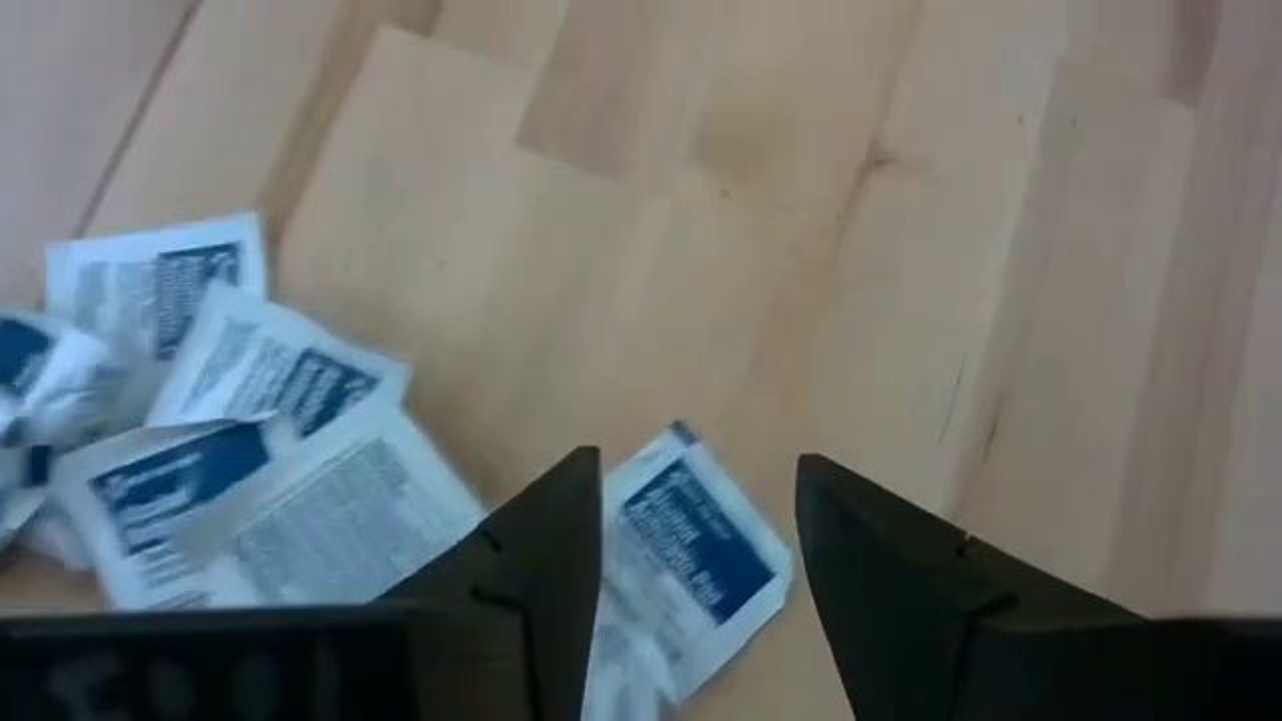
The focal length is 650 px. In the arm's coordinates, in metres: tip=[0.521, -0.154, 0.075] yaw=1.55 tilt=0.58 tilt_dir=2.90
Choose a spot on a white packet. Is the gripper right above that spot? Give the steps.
White packet: at (265, 361)
Where the gripper would land: (662, 489)
Gap right in the picture ≈ -0.090 m
Gap up in the picture ≈ 0.028 m
Picture right, in the arm's axes = (cos(yaw), sin(yaw)) = (cos(1.55), sin(1.55)) = (0.021, 1.000)
Picture up, in the arm's axes = (-sin(yaw), cos(yaw)) = (-1.000, 0.021)
Move = gap right · picture right + gap up · picture up = -0.090 · (0.021, 1.000) + 0.028 · (-1.000, 0.021) = (-0.030, -0.089) m
Target = tip + move = (0.521, -0.154) + (-0.030, -0.089) = (0.491, -0.243) m
Distance to move = √((-0.030)² + (-0.089)²) = 0.094 m
Lined up (within 0.02 m)? 0.094 ≥ 0.02, so no
